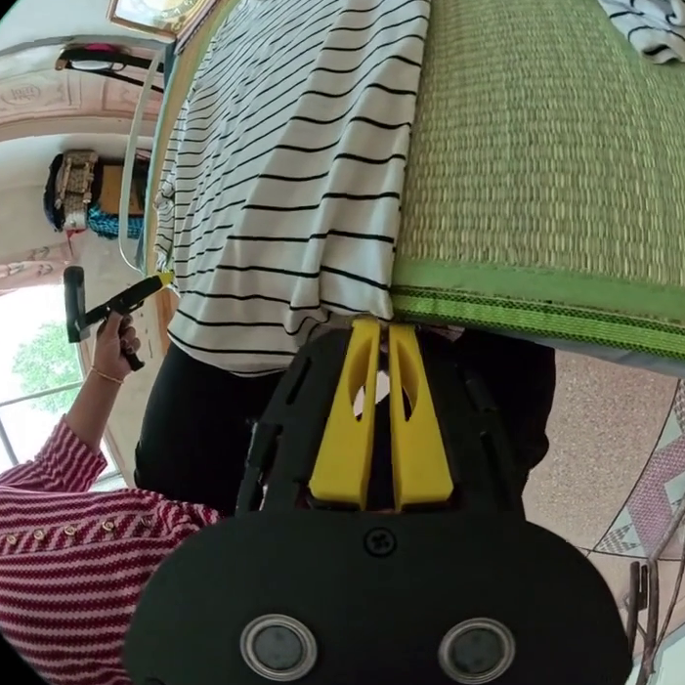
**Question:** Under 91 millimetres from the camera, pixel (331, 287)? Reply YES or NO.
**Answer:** NO.

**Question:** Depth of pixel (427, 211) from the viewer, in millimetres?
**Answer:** 111 millimetres, roughly.

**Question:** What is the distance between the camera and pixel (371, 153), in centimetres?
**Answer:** The depth is 11.2 centimetres.

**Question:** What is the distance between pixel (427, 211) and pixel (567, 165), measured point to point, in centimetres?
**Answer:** Best guess: 6.4 centimetres.

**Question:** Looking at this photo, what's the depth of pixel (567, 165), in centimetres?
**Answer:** Approximately 6.8 centimetres.

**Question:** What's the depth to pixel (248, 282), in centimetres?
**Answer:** The depth is 16.0 centimetres.

